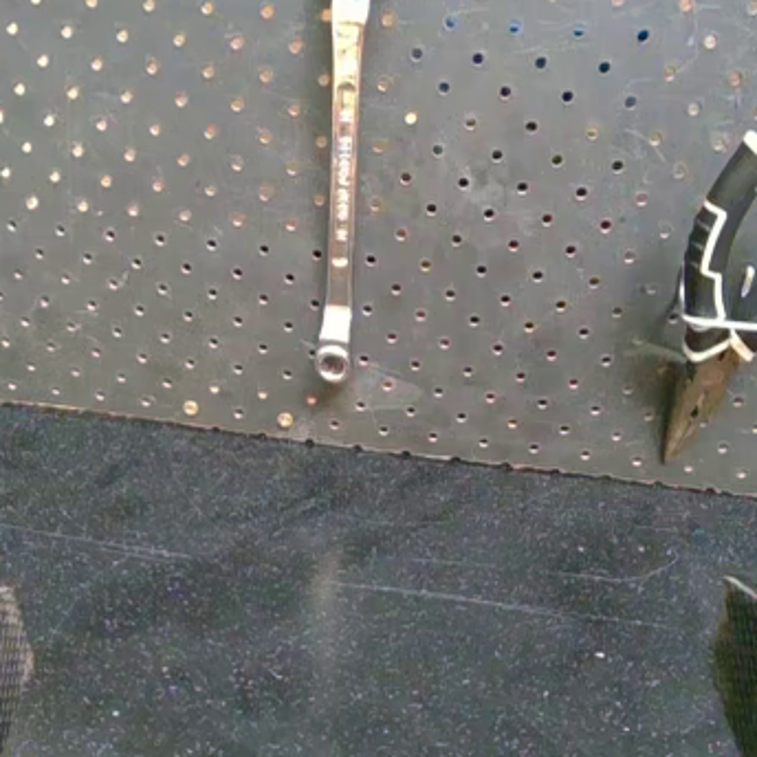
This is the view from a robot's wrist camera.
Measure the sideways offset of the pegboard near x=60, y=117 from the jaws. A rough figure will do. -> 15 centimeters left.
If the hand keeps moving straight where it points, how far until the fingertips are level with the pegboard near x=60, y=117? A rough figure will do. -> Roughly 27 centimeters.
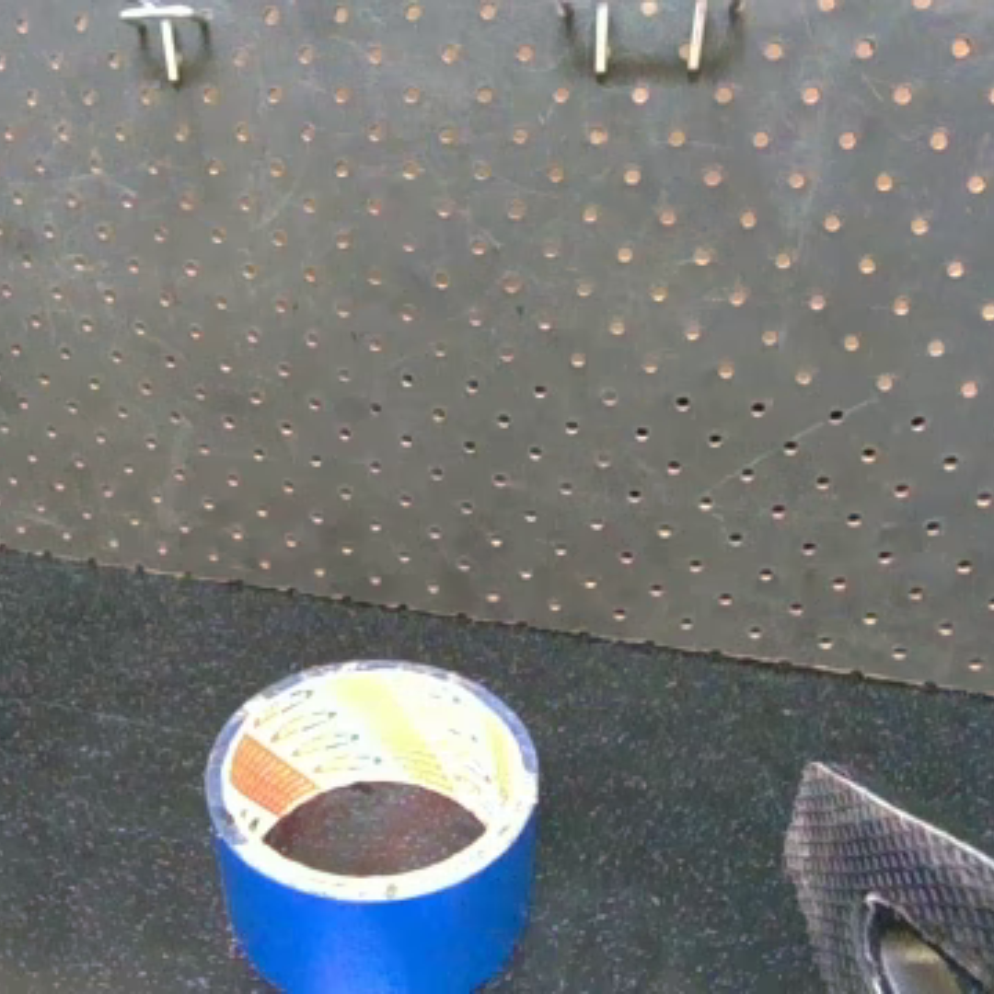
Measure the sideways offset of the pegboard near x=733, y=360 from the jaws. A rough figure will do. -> 12 centimeters right.
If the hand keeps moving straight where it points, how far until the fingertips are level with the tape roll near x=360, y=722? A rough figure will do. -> Roughly 15 centimeters.
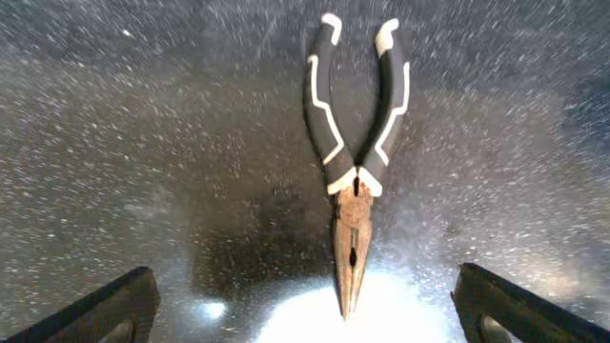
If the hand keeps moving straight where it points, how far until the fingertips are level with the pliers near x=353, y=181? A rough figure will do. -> Roughly 8 centimeters.
